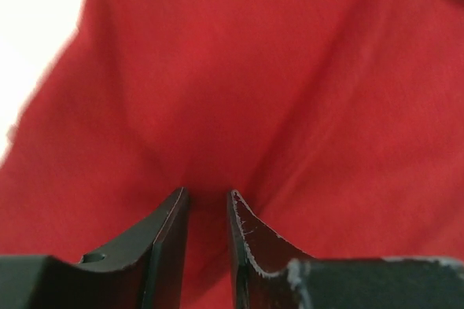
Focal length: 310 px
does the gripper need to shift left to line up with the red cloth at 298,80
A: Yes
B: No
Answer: B
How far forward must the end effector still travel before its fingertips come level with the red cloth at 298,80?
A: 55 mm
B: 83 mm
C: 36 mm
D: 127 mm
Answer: C
